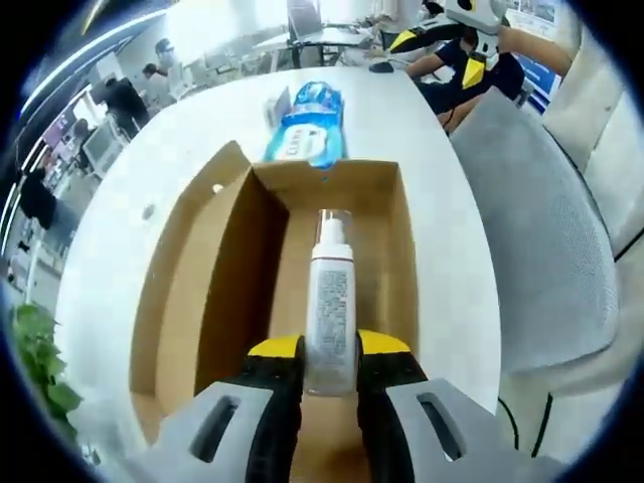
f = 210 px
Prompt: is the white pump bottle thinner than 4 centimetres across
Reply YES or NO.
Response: YES

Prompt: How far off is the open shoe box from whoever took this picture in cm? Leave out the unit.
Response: 17.9

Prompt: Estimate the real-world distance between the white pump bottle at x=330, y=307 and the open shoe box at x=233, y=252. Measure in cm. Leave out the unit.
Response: 11.2

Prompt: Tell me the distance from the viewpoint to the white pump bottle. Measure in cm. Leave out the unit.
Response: 11.4

